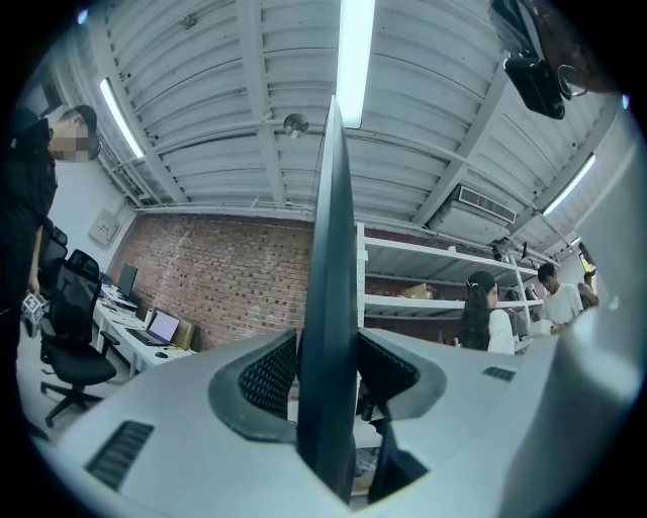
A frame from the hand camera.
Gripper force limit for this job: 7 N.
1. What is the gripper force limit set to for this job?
7 N
2. Distance of point <375, 264> relative to the brick wall at <222, 272>, in m? Number only.
1.70
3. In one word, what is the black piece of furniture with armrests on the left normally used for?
Sitting
4. Find the distance between the brick wall at <222, 272> and the camera. Use m. Number only.
1.61
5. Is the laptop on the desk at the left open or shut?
The laptop is open, with its screen lit.
6. Less than 4 m between the lens and point <465, 288>? (yes/no)
Yes
7. From this vantage point, how far off is point <206, 202>, in m? Number only.
2.06
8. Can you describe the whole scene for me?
This is a wide fisheye view of an indoor workspace with a pale ribbed ceiling and long strip lights. Desks and black office chairs are on the left, and white shelving is on the right. A few people are around the room, and a tall dark panel on a pale surface fills the middle of the view.
